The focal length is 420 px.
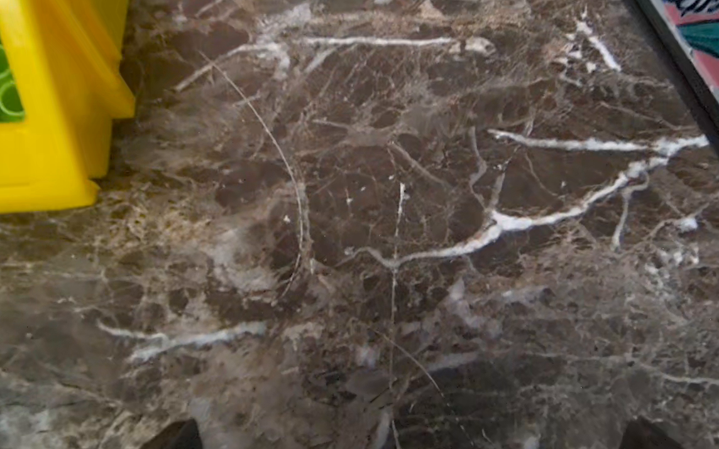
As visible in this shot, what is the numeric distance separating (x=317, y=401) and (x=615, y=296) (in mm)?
128

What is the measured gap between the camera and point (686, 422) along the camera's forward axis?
15.1cm

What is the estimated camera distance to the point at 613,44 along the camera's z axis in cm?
22.9

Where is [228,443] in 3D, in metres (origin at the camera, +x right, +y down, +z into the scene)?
(-0.044, 0.069, 0.154)

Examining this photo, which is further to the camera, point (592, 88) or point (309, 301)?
point (592, 88)

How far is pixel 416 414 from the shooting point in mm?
156

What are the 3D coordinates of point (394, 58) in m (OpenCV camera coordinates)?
(0.020, -0.084, 0.224)

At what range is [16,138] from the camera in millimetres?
152

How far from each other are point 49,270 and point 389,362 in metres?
0.136

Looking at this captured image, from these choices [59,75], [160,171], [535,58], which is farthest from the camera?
[535,58]

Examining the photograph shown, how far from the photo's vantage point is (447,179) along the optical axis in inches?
7.64

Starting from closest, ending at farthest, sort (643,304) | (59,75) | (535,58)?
(59,75), (643,304), (535,58)

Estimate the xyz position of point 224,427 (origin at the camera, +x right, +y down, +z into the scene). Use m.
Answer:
(-0.046, 0.065, 0.156)

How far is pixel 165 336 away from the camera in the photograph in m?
0.169

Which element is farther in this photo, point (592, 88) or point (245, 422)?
point (592, 88)

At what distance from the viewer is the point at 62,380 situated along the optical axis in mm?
164

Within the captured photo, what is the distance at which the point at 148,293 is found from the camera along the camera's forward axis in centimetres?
17.5

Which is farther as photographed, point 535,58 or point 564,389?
point 535,58

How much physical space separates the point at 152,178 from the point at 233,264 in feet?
0.177

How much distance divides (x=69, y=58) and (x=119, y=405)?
0.375ft

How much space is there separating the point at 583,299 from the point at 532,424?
53mm

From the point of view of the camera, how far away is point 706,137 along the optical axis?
20.7 cm

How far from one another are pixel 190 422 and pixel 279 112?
0.144m
